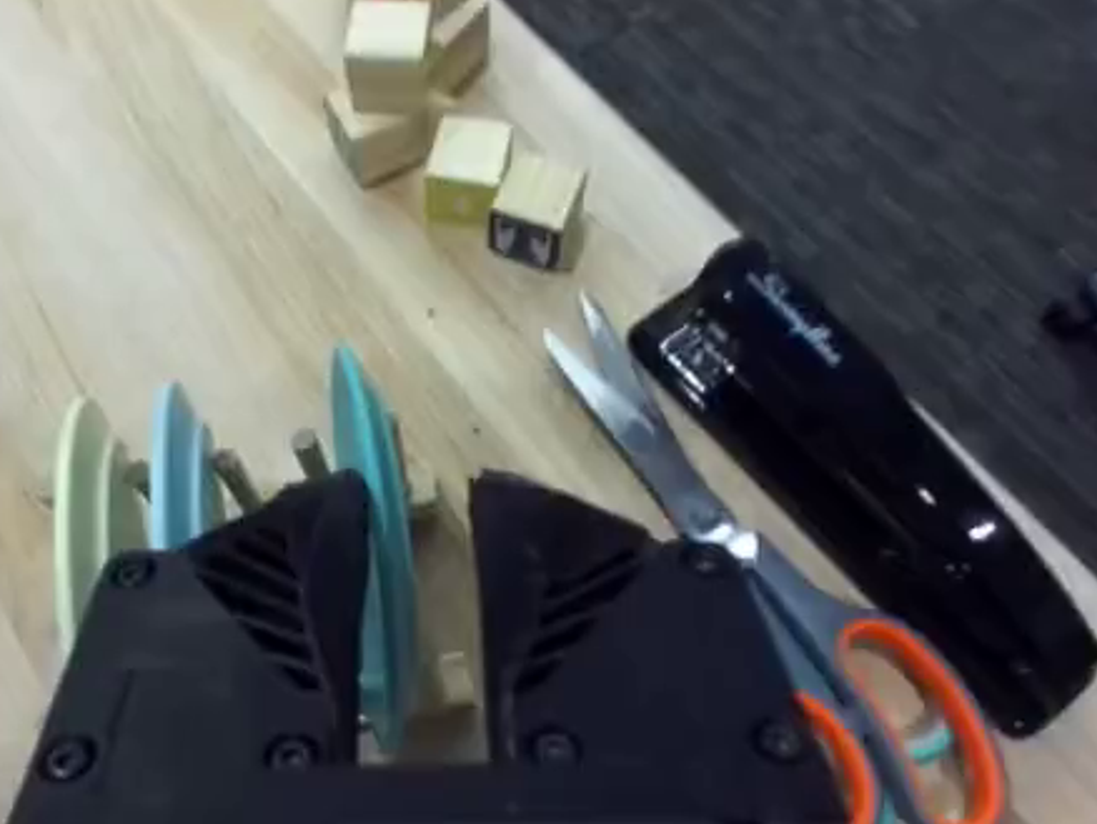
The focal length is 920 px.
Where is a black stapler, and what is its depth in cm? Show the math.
Location: (880, 477)
Opposite edges: (687, 288), (1083, 690)
Span in the image = √((1083 - 687)² + (690 - 288)²) = 564 px
Real span ≈ 17.0 cm
Distance = focal length × real span / span in the image = 920 × 17.0 / 564 = 27.7 cm
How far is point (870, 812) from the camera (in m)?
0.261
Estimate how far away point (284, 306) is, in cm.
37.1
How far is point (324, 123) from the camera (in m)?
0.407
